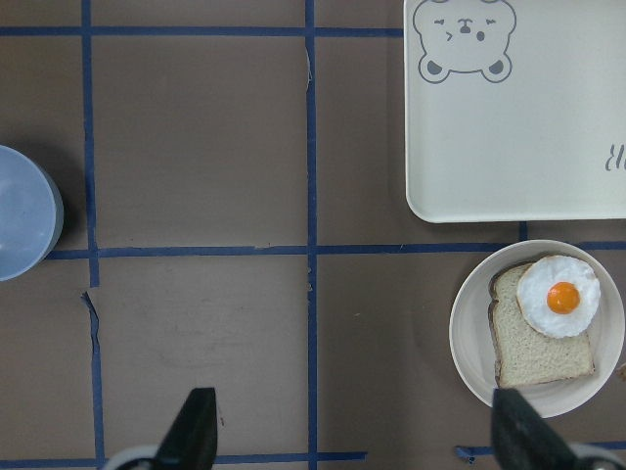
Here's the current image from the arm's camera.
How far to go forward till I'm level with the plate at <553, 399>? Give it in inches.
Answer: 13.1
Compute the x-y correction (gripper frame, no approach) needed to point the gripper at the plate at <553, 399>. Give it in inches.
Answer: 9.9 right, then 6.4 down
